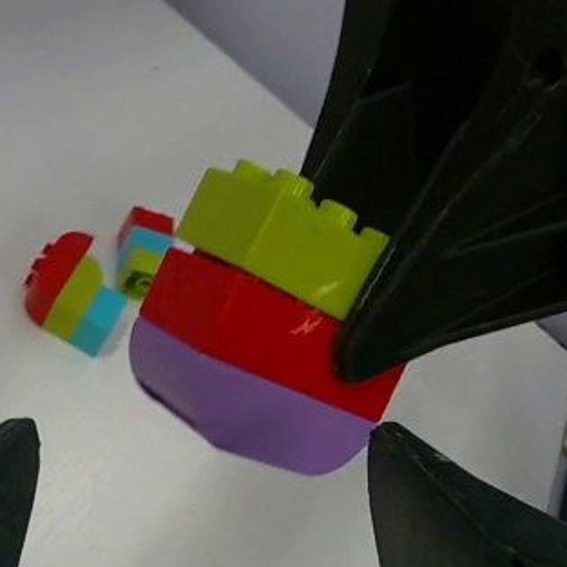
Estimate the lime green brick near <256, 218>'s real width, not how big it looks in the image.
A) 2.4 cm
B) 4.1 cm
A) 2.4 cm

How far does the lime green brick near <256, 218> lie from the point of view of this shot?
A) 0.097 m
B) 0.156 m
B) 0.156 m

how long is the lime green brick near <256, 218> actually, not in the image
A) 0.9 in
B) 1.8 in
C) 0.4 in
B) 1.8 in

